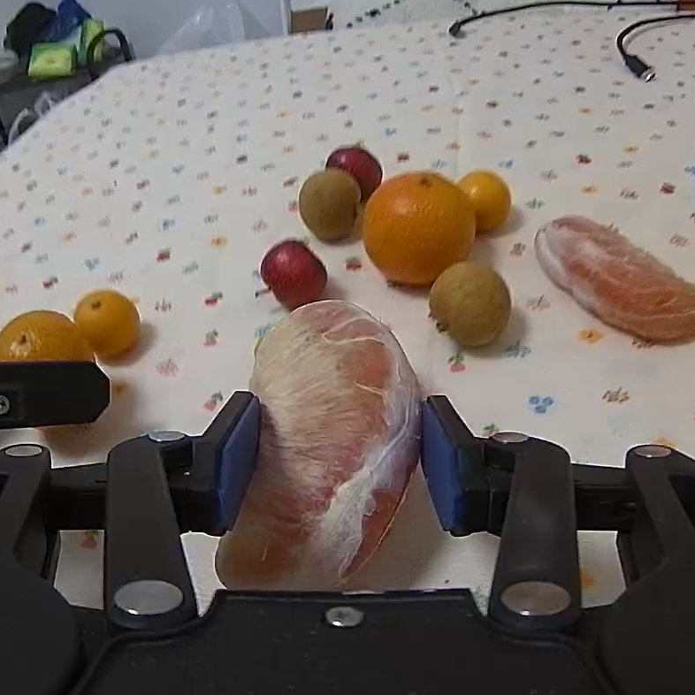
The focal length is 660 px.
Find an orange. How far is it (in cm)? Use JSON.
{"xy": [420, 222], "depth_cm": 22.5}
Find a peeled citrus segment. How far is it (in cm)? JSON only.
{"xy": [612, 278], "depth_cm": 19.7}
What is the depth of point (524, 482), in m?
0.084
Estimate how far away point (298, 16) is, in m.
1.678
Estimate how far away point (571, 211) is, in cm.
26.2
